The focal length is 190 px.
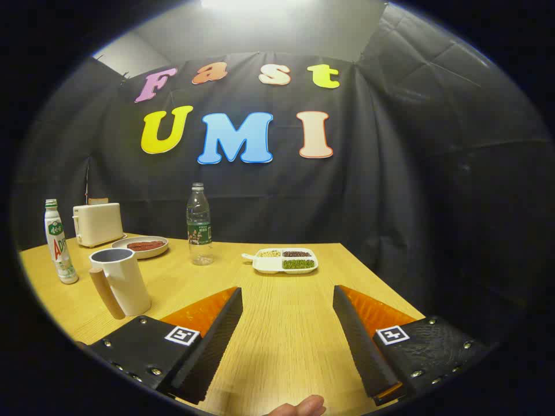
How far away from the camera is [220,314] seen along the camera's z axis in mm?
96

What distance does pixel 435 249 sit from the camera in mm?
546

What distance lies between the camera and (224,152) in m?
0.82

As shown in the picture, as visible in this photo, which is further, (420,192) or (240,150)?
(240,150)

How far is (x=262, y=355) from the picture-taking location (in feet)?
0.47

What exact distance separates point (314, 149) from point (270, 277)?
2.317 ft

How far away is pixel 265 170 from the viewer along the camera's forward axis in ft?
2.75

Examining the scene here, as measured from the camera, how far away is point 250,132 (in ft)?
2.73

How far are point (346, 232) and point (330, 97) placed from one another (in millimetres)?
840

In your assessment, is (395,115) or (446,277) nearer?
(446,277)

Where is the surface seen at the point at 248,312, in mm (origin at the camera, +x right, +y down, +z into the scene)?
(-46, 174, 236)

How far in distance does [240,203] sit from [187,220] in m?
0.40

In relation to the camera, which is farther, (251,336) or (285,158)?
(285,158)

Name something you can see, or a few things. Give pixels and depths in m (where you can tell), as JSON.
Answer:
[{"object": "white cup", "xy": [124, 279]}, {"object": "white bottle", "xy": [59, 243]}, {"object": "wooden table", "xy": [287, 346], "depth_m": 0.160}, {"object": "white toaster", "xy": [97, 223]}, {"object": "clear plastic bottle", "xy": [199, 225]}]

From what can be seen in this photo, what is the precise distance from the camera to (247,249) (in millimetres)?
567

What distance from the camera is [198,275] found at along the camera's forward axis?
352mm

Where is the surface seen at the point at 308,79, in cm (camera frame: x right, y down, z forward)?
(15.8, -86.4, 84.9)

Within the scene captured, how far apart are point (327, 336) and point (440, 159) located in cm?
78.9
